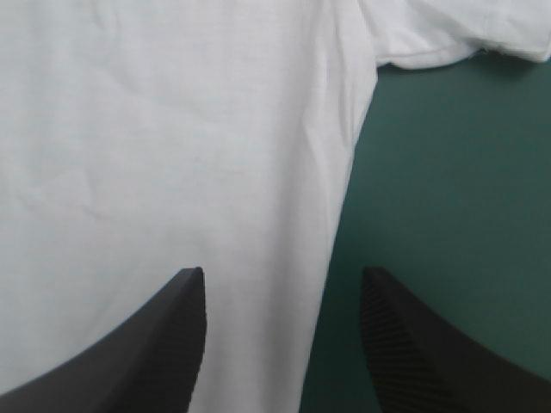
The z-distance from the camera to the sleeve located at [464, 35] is 175 millimeters.
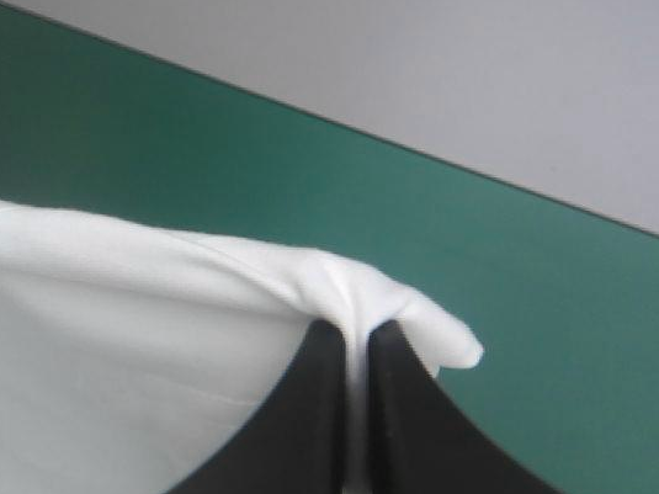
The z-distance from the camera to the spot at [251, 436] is 81 millimeters.
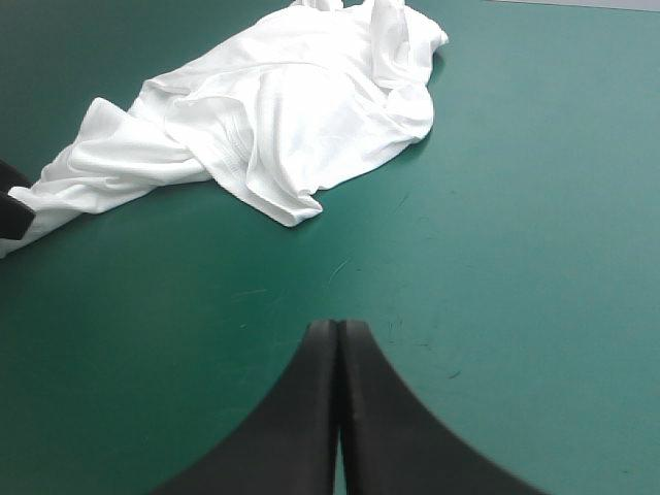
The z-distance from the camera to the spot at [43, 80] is 559 millimeters.
